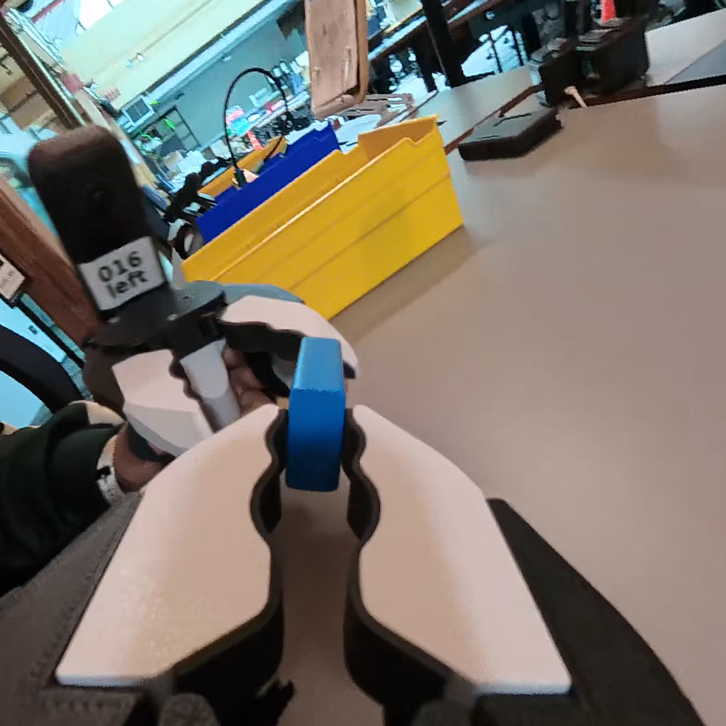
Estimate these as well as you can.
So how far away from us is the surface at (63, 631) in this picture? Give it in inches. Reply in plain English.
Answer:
From where the picture was taken, the surface at (63, 631) is about 2.4 in away.
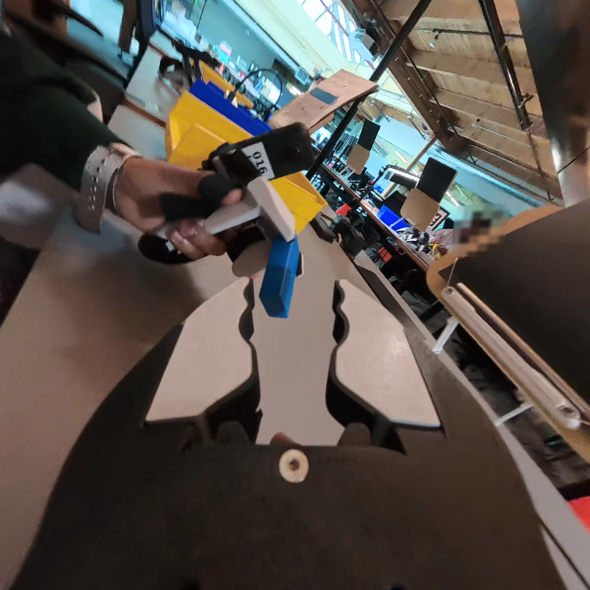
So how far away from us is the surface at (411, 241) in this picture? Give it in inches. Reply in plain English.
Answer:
From where the picture was taken, the surface at (411, 241) is about 85.2 in away.
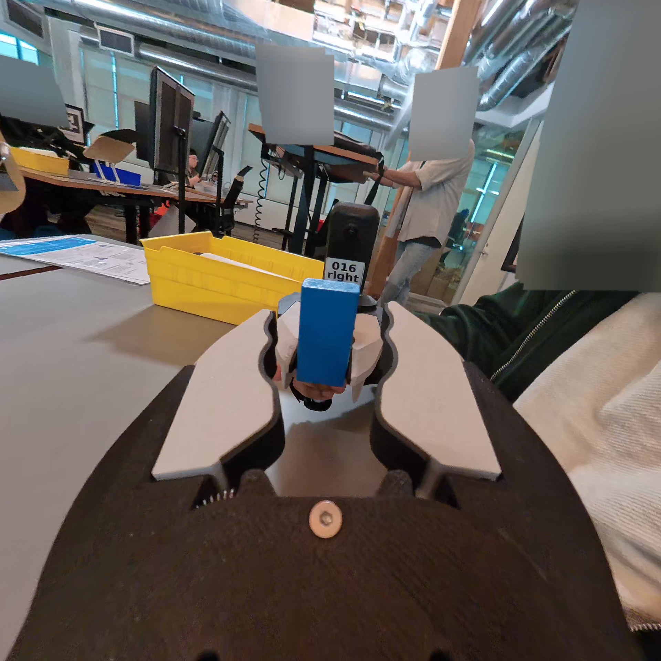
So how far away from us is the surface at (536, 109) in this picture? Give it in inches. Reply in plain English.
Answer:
From where the picture was taken, the surface at (536, 109) is about 120.0 in away.
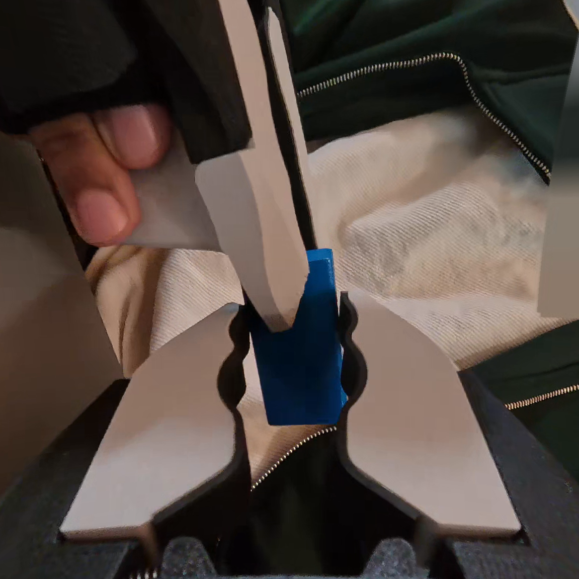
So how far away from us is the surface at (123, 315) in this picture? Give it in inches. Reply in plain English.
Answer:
From where the picture was taken, the surface at (123, 315) is about 10.3 in away.
